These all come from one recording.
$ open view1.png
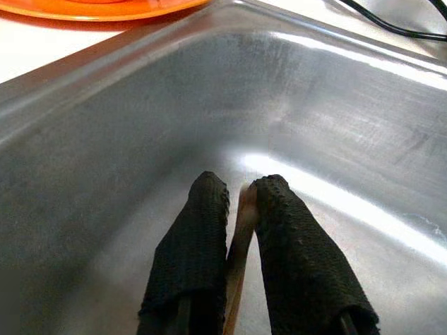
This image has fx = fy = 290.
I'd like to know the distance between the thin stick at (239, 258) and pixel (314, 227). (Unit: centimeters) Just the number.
2.6
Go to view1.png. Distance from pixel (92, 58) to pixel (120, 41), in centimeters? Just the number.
2.9
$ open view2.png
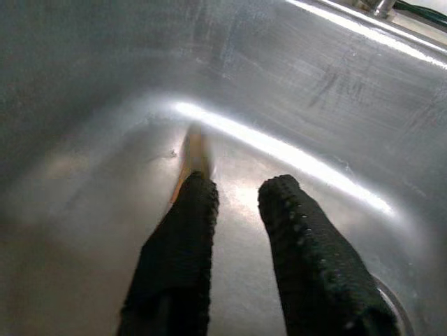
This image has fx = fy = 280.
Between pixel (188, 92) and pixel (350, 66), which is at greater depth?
pixel (188, 92)
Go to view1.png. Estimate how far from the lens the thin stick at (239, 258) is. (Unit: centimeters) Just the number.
8.4
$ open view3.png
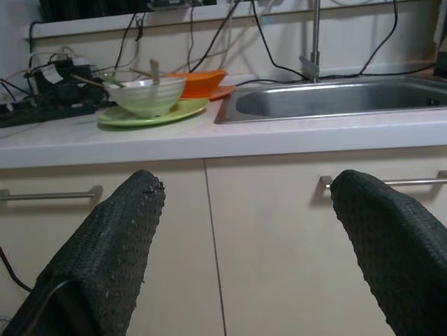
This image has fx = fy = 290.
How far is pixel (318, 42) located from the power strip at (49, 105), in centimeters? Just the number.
73.6
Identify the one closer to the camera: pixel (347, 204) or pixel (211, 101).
pixel (347, 204)
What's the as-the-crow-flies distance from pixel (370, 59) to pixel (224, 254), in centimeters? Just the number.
74.9
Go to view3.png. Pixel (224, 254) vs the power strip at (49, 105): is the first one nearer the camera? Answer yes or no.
yes
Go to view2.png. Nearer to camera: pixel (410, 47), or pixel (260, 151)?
pixel (410, 47)
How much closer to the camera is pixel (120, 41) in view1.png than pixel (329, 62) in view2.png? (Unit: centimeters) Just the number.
8.3
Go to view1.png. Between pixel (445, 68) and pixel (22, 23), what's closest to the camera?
pixel (22, 23)
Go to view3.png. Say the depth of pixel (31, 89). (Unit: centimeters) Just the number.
86.5
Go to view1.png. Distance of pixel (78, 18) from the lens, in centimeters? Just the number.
18.8
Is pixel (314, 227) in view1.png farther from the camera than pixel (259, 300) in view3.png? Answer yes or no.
no
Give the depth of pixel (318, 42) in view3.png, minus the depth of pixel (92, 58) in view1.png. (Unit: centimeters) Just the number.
61.1
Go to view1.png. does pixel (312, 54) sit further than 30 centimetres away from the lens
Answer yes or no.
no
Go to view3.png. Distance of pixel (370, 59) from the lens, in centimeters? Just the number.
85.8
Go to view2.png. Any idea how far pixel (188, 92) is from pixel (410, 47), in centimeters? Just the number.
23.2
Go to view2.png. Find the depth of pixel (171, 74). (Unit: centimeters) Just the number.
32.5
